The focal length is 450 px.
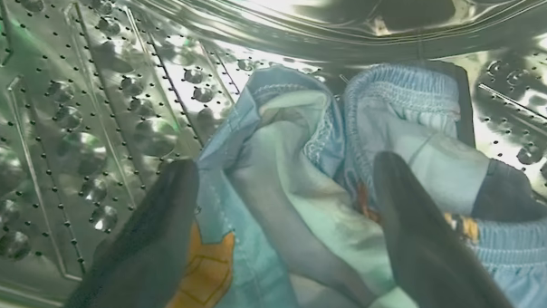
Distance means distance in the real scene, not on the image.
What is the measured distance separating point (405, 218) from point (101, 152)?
20.5cm

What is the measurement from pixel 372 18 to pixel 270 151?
21.6 cm

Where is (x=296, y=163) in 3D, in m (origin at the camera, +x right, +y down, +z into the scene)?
(0.008, 0.003, 0.170)

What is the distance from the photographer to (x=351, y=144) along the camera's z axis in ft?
0.563

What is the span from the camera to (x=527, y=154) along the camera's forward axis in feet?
0.857

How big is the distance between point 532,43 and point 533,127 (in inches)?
3.22

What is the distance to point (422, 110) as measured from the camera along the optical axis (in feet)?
0.601

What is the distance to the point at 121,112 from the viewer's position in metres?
0.273

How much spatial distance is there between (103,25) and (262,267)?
22.3 centimetres

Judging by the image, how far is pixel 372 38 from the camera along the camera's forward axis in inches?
13.87

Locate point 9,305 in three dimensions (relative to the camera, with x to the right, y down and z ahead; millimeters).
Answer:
(-82, 47, 150)

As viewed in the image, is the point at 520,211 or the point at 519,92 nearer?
the point at 520,211

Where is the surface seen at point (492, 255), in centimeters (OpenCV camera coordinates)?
(6.7, 3.1, 14.2)

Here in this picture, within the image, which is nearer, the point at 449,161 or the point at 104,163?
the point at 449,161

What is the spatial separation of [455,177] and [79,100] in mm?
208

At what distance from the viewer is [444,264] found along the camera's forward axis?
0.245 feet

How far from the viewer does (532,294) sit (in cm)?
14.2

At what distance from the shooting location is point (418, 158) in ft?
0.546

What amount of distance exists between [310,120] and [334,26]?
0.191 meters

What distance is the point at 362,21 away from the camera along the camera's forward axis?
344mm
